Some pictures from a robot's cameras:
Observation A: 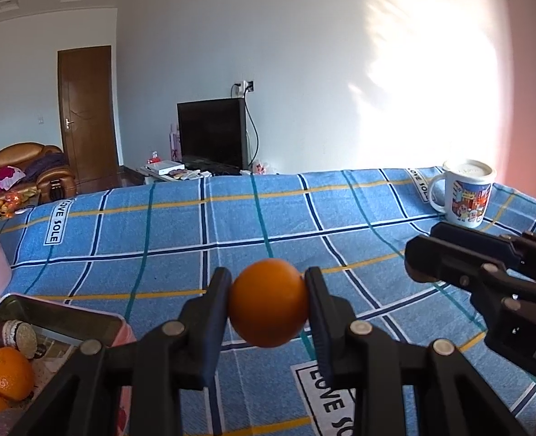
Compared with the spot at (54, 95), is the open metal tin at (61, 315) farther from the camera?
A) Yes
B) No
B)
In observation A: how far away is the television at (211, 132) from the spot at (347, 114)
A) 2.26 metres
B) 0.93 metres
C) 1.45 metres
B)
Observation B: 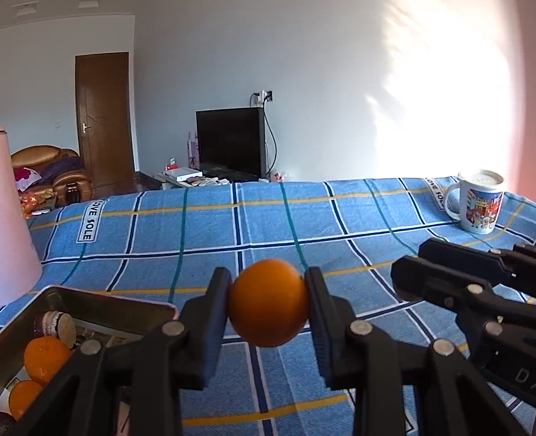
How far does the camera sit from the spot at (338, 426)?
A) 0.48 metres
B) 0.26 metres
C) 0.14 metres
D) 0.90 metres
C)
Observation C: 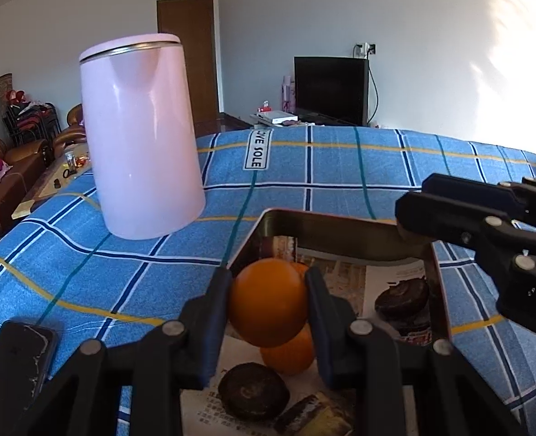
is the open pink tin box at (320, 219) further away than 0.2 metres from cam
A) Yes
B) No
A)
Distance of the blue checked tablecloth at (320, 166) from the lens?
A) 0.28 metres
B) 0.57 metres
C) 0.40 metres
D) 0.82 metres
C)
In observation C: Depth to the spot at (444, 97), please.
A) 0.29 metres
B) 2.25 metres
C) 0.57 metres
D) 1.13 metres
D)
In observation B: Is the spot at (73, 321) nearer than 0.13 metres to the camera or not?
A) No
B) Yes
A)
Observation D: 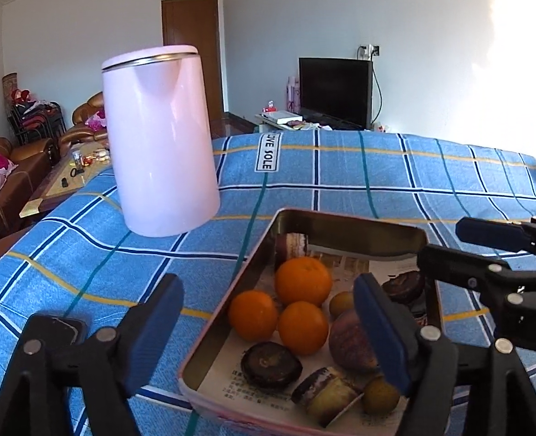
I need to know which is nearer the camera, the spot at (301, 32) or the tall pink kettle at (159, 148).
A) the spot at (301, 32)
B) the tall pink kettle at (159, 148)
B)
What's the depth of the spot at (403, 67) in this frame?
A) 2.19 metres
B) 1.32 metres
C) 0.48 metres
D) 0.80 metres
B)
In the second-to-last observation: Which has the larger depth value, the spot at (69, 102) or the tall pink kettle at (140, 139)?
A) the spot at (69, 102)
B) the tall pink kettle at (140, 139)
A)
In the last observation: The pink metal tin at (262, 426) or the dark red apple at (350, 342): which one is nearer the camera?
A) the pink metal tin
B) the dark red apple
A)
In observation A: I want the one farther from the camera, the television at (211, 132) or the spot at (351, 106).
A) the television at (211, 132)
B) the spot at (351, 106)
A)
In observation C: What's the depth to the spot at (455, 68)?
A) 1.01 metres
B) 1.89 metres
A)
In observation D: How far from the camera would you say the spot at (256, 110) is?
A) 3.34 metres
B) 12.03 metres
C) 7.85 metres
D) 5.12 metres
A)
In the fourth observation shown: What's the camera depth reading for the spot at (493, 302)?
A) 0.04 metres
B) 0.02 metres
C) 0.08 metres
C)
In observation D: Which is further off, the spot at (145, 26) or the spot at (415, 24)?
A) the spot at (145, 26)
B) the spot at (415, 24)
A)
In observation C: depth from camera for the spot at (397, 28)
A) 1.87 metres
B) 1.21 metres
B)
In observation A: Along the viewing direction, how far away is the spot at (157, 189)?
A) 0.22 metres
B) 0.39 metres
B)
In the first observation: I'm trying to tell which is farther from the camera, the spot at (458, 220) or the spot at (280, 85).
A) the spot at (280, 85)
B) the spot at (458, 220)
A)
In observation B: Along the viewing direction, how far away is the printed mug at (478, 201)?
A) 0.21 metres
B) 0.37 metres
B)
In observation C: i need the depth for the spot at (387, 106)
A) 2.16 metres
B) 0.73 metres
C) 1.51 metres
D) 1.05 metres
C)
